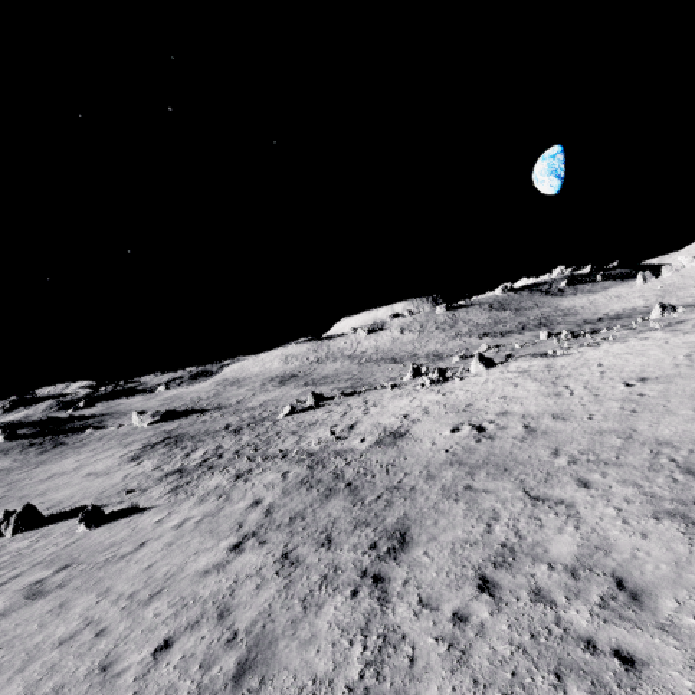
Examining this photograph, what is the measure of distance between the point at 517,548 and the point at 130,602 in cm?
845

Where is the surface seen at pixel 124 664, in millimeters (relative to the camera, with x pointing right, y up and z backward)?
(-3942, -5611, -7590)

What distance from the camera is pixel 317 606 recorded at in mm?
8179

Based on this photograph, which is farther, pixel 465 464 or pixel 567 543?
pixel 465 464

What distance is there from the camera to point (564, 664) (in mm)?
5805

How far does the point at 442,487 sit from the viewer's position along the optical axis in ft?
41.2

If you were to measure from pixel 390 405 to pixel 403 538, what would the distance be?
19.6 meters

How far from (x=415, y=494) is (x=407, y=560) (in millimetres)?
3489

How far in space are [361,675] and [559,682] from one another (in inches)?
97.3

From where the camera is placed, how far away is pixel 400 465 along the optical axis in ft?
50.6

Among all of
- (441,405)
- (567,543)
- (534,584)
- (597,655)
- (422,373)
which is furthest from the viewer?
(422,373)

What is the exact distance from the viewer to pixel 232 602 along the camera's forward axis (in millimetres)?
8933

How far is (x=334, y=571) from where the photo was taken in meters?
9.29

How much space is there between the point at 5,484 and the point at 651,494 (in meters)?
46.1

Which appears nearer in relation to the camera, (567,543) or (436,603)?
(436,603)

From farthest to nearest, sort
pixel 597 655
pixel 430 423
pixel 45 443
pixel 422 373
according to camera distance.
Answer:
pixel 45 443 > pixel 422 373 > pixel 430 423 > pixel 597 655

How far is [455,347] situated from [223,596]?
71453 mm

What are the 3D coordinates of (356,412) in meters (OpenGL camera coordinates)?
(0.46, -4.54, -31.38)

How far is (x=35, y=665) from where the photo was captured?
8.12 meters

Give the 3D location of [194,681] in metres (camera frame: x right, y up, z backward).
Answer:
(-2.39, -5.23, -6.81)

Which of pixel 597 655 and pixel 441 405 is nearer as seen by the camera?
pixel 597 655

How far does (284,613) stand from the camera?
8.16 meters

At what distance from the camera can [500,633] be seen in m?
6.55
